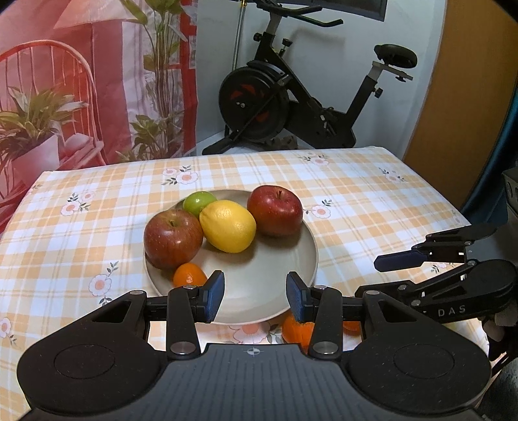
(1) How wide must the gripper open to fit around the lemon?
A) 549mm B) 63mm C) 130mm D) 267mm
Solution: B) 63mm
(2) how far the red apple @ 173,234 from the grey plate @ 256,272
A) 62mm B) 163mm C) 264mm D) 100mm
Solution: D) 100mm
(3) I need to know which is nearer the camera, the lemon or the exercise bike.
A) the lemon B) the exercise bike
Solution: A) the lemon
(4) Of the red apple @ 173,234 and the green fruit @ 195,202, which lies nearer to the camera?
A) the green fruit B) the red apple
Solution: B) the red apple
